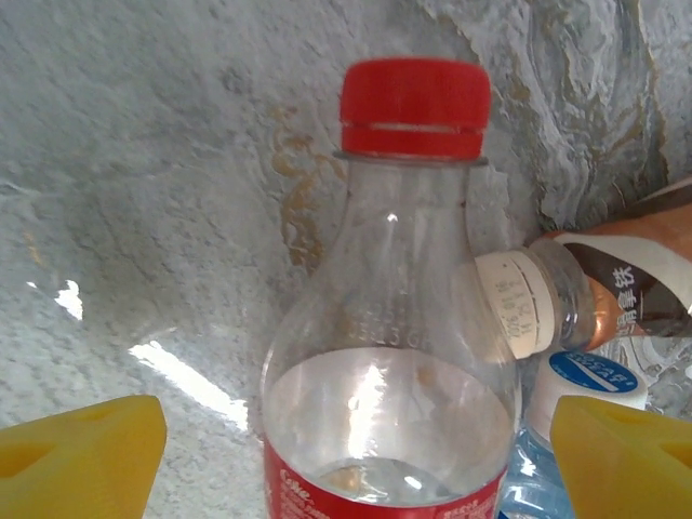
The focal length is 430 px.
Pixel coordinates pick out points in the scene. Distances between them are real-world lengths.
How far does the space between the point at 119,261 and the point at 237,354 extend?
42mm

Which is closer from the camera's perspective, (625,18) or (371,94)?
(371,94)

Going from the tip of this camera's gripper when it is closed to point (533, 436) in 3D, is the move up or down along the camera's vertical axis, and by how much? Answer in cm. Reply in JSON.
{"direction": "down", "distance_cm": 2.1}

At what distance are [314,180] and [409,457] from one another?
7.3 cm

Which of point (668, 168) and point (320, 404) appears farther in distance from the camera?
point (668, 168)

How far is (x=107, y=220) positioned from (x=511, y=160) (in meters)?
0.118

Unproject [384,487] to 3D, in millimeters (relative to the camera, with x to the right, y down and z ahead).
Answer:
(6, 44, 81)

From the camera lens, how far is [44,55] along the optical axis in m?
0.091

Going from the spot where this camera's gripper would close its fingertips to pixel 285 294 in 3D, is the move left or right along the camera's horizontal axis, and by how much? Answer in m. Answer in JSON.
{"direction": "left", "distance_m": 0.021}

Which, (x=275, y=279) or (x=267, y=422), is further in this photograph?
(x=275, y=279)

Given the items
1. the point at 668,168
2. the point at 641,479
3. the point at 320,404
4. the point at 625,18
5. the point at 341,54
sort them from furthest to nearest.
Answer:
the point at 668,168 > the point at 625,18 > the point at 341,54 > the point at 320,404 > the point at 641,479

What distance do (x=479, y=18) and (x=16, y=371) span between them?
0.156 metres

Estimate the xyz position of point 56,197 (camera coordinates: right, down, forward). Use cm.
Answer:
(-7.0, -1.5, 10.0)

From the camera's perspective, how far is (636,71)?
13.9 centimetres

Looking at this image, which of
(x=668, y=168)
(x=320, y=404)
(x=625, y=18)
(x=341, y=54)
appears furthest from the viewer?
(x=668, y=168)

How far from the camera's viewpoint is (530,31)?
12.4 centimetres

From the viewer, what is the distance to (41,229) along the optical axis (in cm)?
10.1

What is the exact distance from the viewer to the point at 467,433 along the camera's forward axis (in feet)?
0.290

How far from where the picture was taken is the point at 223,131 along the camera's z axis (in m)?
0.107

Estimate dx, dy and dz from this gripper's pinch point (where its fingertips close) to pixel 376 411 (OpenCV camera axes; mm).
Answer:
(4, -4, -7)

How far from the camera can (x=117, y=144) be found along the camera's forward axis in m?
0.101

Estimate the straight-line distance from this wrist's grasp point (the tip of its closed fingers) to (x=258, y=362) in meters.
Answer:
0.047

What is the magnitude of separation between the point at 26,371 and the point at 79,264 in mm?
32

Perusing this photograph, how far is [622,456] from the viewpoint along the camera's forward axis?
0.069 metres

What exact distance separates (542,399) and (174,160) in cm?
12.5

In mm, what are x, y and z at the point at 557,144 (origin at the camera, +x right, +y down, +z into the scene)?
(68, -38, 138)

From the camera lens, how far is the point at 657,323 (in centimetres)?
11.9
